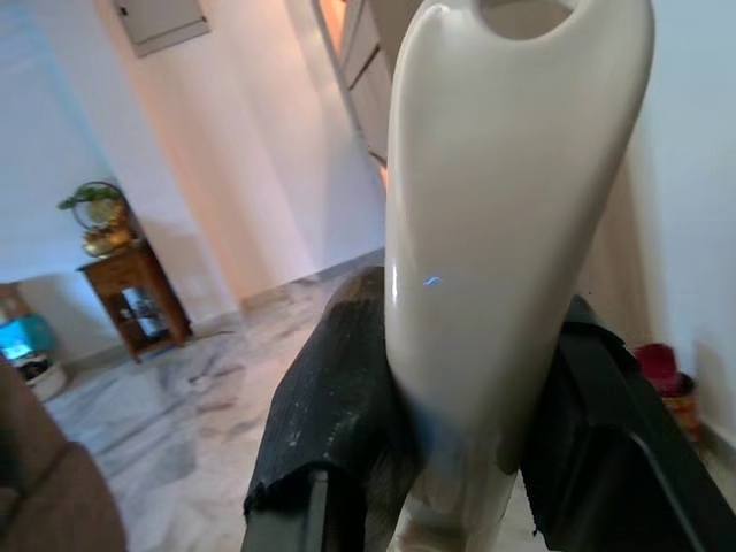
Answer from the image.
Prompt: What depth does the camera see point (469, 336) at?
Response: Point (469, 336) sits about 5.7 centimeters away.

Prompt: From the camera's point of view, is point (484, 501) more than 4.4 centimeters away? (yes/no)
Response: yes

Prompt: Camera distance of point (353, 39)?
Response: Estimated at 106.8 centimeters.

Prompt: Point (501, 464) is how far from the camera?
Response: 6.9 centimeters, roughly.

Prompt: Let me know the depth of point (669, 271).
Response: About 95.2 centimeters.

